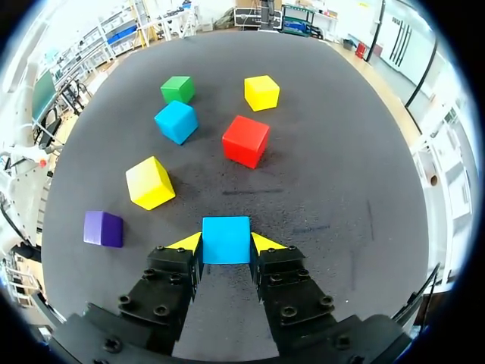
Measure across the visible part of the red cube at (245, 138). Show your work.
Physical span ≈ 4.0 cm
Endpoints: (235, 162), (253, 120)
Span in the image = sqrt((253 - 235)^2 + (162 - 120)^2) = 46 px
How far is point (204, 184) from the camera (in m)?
0.14
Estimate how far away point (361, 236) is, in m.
0.11
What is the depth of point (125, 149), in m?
0.16
